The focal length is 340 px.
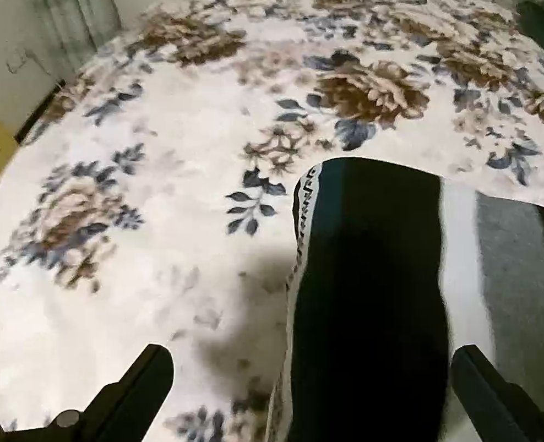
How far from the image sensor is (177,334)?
0.843 ft

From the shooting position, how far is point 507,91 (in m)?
0.41

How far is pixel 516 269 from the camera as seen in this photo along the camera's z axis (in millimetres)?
169

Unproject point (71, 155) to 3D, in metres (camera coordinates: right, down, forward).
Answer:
(-0.276, -0.093, 0.396)

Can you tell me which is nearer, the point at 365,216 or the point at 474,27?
the point at 365,216

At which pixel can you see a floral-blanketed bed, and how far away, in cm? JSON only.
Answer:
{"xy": [143, 183], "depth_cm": 35.0}

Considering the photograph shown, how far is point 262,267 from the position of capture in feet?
0.94

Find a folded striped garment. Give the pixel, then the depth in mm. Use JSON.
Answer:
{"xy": [396, 315], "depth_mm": 161}

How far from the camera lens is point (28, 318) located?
0.889 ft

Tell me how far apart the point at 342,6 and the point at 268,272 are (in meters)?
0.57

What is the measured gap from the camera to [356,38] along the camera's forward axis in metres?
0.49

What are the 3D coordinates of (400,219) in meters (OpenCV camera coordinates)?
(0.076, -0.002, 0.191)

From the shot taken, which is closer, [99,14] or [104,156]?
[104,156]

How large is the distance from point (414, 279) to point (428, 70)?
0.41m

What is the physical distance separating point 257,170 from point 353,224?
0.575 ft

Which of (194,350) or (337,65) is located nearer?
(194,350)

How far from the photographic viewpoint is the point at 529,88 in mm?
413

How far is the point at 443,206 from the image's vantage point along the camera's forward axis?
195 millimetres

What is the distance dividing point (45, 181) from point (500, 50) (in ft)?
2.60
